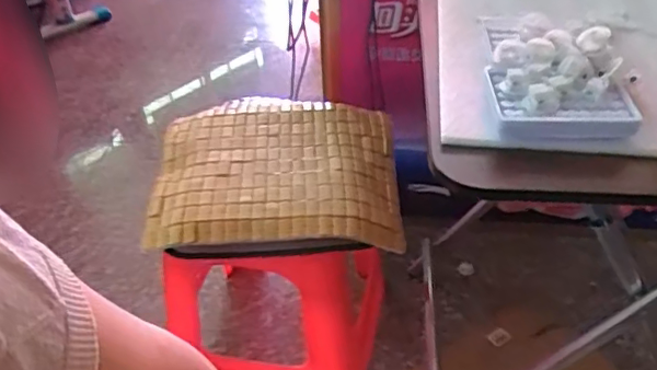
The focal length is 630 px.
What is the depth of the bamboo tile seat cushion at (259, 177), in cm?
93.3
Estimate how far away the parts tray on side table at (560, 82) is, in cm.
62.5
